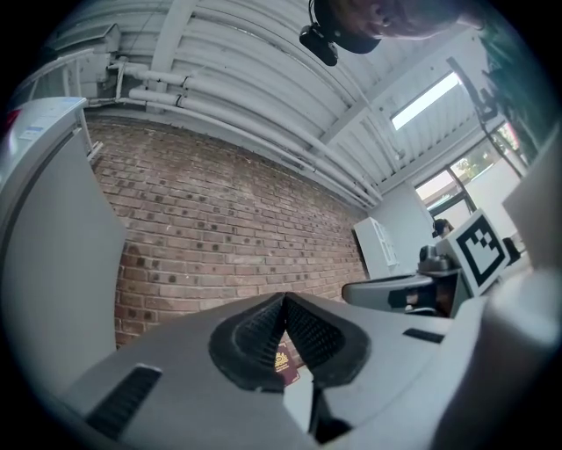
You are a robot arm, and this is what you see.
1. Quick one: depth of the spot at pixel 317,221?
Its depth is about 1.3 meters.
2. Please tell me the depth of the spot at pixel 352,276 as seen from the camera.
1.3 meters.
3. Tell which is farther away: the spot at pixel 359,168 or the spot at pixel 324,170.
The spot at pixel 359,168, it's more distant.
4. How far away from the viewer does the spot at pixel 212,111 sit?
Estimated at 0.8 meters.
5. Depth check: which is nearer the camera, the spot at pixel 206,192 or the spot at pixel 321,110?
The spot at pixel 206,192 is closest.
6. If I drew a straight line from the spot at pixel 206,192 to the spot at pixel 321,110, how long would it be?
Approximately 1.5 meters.
